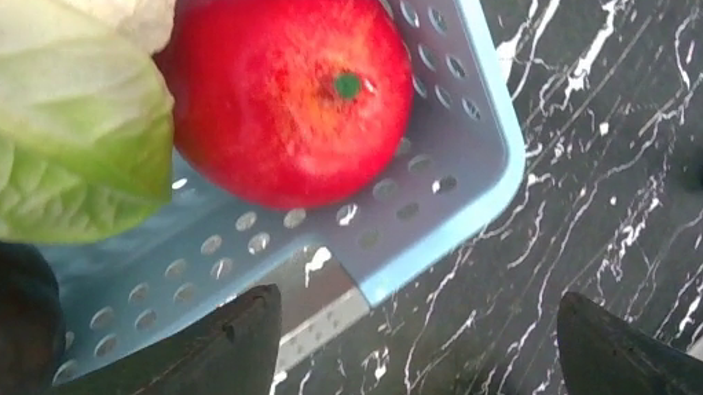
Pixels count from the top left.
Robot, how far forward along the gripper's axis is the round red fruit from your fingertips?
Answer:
roughly 4.8 cm
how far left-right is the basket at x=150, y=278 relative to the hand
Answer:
left by 9.1 cm
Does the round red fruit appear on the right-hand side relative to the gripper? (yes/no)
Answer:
no
